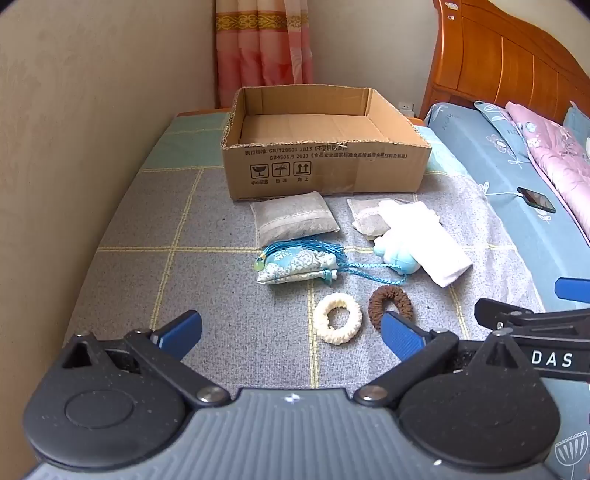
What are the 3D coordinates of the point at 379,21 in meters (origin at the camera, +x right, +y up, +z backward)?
(0.405, 1.054, -0.910)

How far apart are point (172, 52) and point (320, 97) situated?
0.346 metres

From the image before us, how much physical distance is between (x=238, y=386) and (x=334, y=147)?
0.258 meters

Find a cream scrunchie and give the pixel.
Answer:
[337,318]

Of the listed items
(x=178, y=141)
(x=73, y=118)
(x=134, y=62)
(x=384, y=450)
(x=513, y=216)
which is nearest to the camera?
(x=384, y=450)

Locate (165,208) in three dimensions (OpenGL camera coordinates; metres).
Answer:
(-0.166, 0.051, -0.331)

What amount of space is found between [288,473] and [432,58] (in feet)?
5.154

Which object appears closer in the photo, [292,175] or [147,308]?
[147,308]

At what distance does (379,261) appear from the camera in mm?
284

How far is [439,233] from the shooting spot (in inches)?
10.62

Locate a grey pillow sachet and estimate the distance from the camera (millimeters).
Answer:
[293, 220], 294 millimeters

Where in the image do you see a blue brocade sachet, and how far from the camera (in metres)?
(297,268), 0.245 metres

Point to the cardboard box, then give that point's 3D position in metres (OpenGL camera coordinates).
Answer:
[325, 163], at (0.037, 0.098, -0.307)

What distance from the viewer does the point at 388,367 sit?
210 millimetres

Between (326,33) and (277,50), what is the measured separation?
451 millimetres

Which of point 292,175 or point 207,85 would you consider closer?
point 292,175

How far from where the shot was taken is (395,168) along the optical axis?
32.0 centimetres

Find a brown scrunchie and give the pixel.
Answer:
(391, 305)

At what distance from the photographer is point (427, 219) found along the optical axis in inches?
11.32

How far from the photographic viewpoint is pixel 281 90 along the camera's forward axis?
1.488 feet

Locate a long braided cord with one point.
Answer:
(369,275)

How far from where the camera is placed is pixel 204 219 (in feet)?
1.048

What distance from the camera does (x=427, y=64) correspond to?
1.049 meters
